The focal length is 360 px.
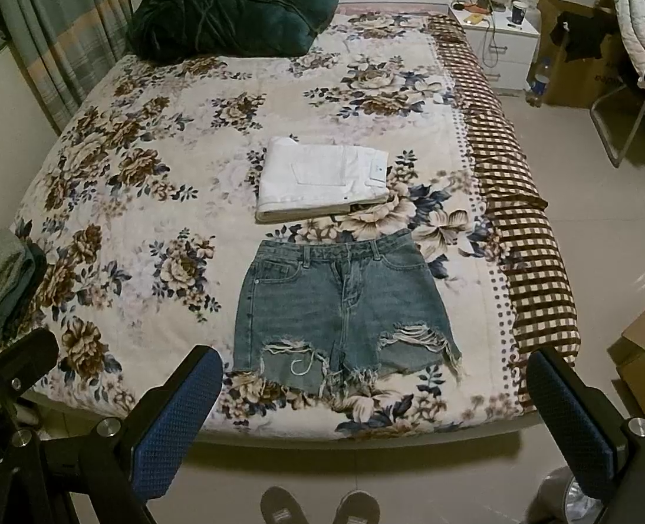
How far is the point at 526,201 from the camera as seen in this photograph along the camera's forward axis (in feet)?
2.692

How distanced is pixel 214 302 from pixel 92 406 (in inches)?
17.70

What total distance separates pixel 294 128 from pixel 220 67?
58.8 cm

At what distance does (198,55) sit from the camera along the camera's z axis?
1393mm

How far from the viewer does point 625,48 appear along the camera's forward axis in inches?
42.17

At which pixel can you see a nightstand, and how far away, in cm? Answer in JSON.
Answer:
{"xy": [501, 35], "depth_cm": 145.6}

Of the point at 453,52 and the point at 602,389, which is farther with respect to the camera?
the point at 453,52

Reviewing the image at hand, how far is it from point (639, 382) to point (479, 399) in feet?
2.739

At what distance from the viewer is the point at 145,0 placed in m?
1.468

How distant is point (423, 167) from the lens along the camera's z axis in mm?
919

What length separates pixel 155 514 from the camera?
0.956 metres

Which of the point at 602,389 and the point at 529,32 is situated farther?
the point at 529,32

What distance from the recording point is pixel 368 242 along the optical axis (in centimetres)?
81.7

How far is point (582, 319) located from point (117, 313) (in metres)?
1.572

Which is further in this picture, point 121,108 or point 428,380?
point 121,108

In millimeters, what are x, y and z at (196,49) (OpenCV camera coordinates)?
(-591, -917, 1333)

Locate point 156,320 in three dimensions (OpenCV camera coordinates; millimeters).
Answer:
(-403, 142, 803)

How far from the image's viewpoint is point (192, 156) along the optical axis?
1.055 metres
